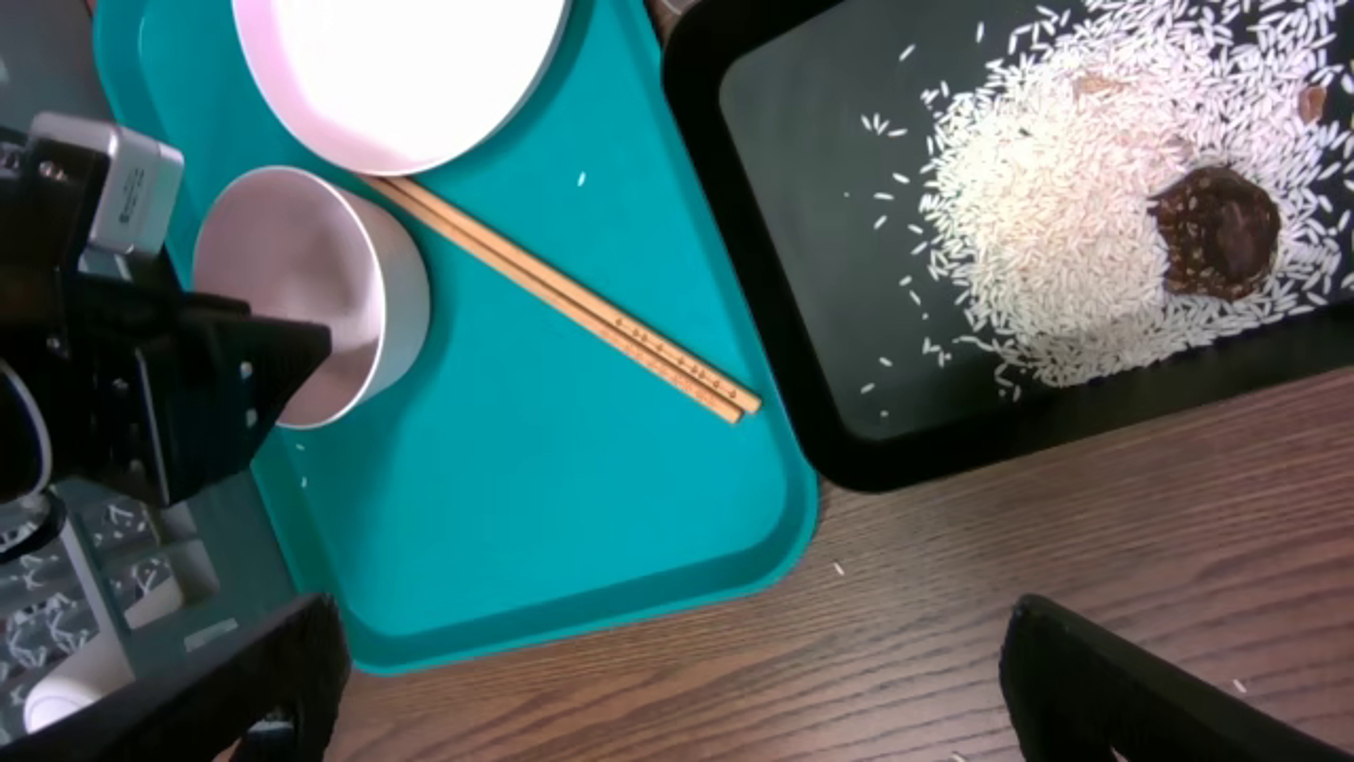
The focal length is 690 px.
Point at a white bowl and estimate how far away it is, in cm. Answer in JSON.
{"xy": [307, 252], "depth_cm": 34.2}
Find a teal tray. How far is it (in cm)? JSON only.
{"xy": [534, 504], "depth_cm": 34.1}
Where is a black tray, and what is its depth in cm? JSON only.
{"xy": [777, 77], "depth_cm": 27.1}
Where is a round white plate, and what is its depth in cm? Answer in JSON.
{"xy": [392, 77], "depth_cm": 32.7}
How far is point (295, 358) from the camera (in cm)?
28.5
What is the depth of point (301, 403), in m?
0.33
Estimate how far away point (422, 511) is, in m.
0.37
